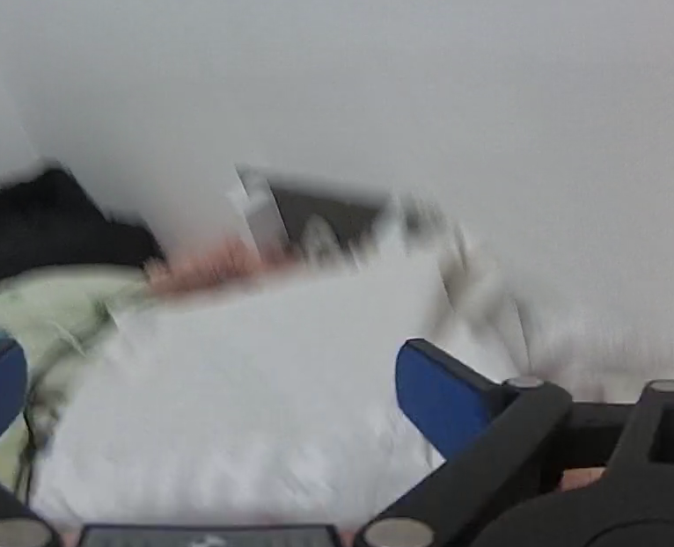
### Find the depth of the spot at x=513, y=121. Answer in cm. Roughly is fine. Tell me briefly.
The range from the camera to the spot at x=513, y=121 is 38cm.

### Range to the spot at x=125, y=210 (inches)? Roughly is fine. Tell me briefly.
Seen from the camera, the spot at x=125, y=210 lies at a depth of 40in.

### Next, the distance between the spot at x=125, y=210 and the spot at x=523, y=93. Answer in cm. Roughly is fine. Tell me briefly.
distance from the spot at x=125, y=210 to the spot at x=523, y=93 is roughly 80cm

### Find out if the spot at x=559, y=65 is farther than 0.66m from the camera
no

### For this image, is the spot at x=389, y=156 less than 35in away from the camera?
yes

